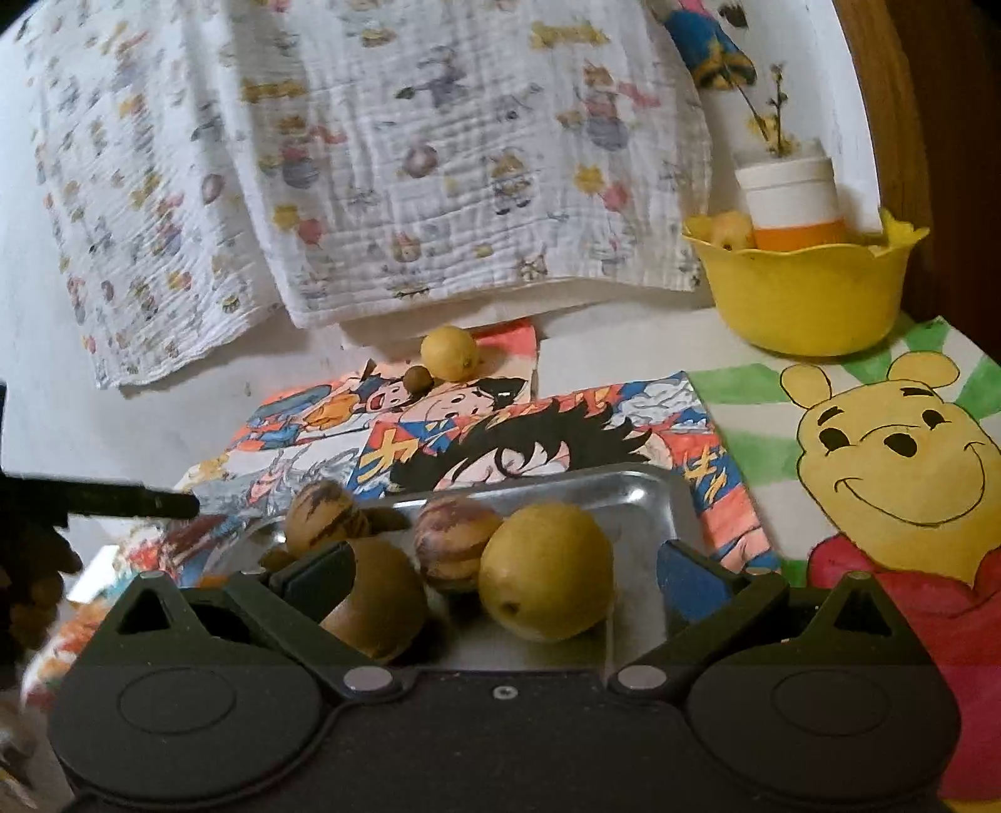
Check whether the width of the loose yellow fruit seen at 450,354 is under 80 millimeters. yep
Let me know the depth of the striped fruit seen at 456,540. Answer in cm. 19.8 centimeters
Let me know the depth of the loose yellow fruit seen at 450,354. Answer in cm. 44.2 centimeters
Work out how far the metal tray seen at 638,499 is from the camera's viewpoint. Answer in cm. 24.0 centimeters
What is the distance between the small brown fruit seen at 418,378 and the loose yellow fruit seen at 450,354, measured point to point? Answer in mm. 47 millimeters
